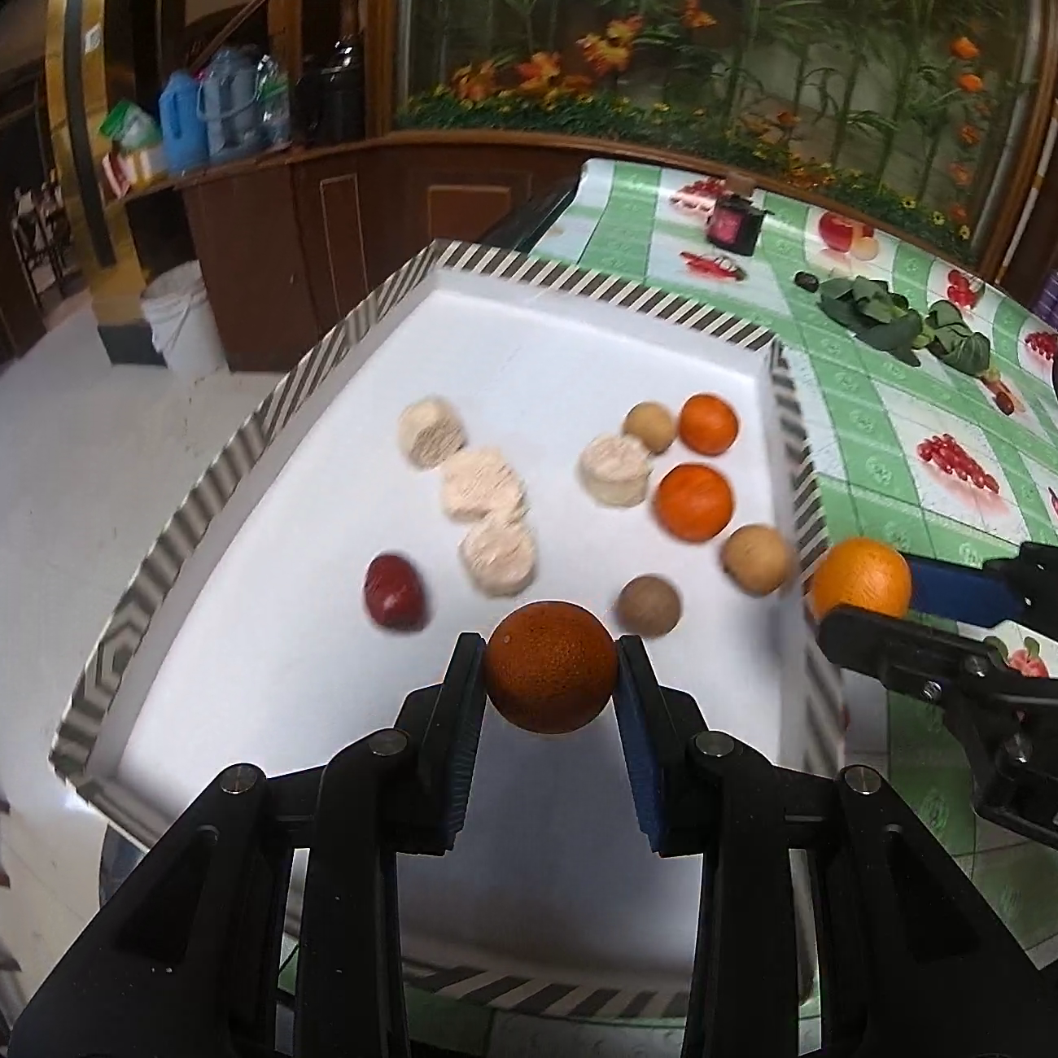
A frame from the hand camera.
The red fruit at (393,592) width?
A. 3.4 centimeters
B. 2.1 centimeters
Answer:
B. 2.1 centimeters
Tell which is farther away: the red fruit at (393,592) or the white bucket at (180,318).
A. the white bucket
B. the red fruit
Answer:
A. the white bucket
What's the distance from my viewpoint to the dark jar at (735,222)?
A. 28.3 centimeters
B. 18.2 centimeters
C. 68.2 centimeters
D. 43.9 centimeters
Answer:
D. 43.9 centimeters
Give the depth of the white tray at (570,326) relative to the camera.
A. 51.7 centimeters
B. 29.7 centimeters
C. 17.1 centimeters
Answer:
B. 29.7 centimeters
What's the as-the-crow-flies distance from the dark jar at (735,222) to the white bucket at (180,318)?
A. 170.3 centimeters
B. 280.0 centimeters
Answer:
A. 170.3 centimeters
